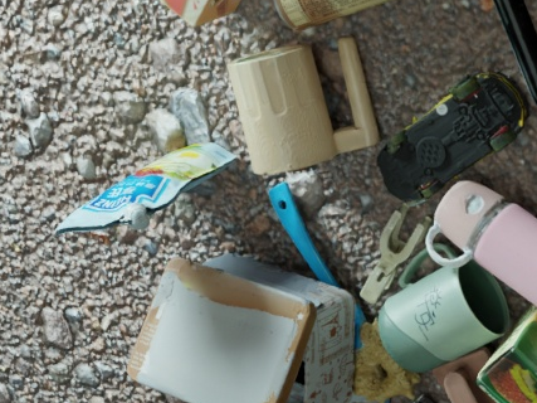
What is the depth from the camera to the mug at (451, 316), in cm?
111.2
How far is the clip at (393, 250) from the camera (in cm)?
113.0
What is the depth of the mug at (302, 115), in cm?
107.3
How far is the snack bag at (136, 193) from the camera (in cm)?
109.5
